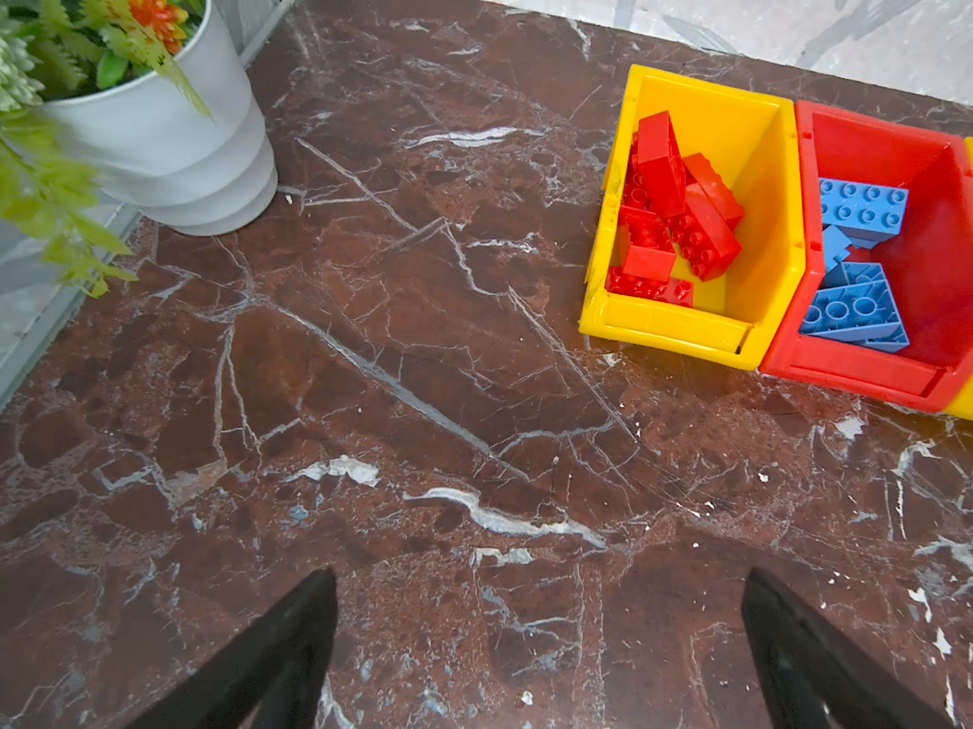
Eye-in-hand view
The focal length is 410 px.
Tell me whether the red bin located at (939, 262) sits left of the fingers.
=> No.
How far must the jaws travel forward to reach the level of the red bin?
=> 20.7 cm or so.
For the gripper to line up with the red bin, what vertical move in the gripper's own frame is needed?
=> About 2.2 cm up.
